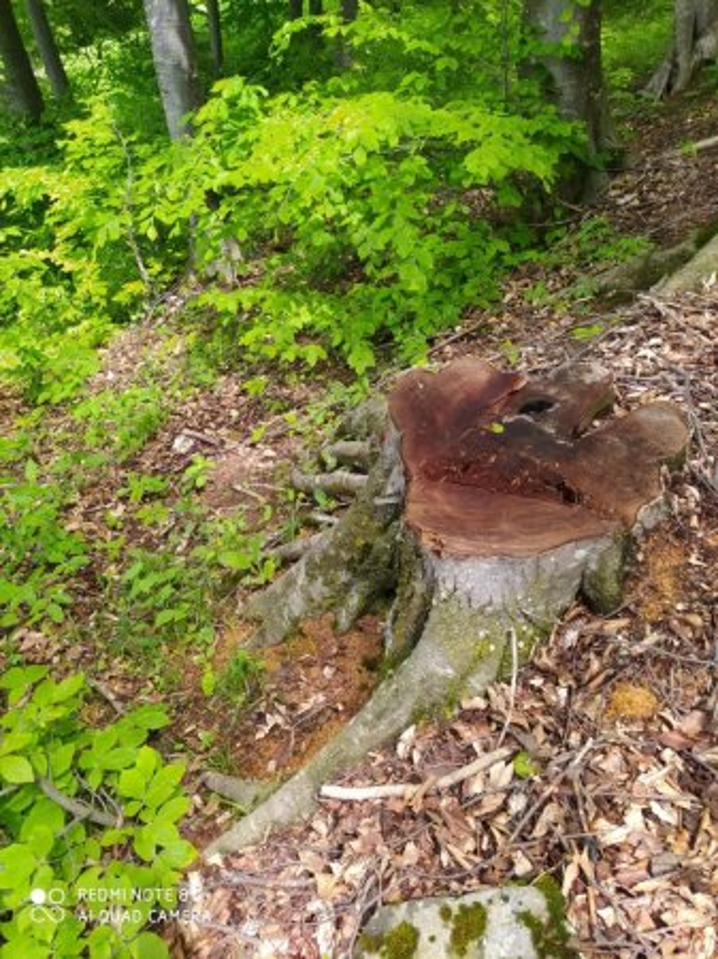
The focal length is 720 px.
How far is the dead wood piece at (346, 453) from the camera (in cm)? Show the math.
Endpoints: (321, 450), (372, 457)
Actual span ≈ 29.5 cm
Span in the image = sqrt((372 - 321)^2 + (457 - 450)^2) = 51 px
Depth = focal length * actual span / span in the image = 720 * 29.5 / 51 = 416.5 cm
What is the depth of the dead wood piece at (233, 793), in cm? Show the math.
Endpoints: (201, 778), (271, 791)
Actual span ≈ 27.8 cm
Span in the image = sqrt((271 - 201)^2 + (791 - 778)^2) = 71 px
Depth = focal length * actual span / span in the image = 720 * 27.8 / 71 = 281.9 cm
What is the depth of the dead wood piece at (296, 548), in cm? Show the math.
Endpoints: (270, 553), (322, 534)
Actual span ≈ 29.1 cm
Span in the image = sqrt((322 - 270)^2 + (553 - 534)^2) = 55 px
Depth = focal length * actual span / span in the image = 720 * 29.1 / 55 = 380.9 cm
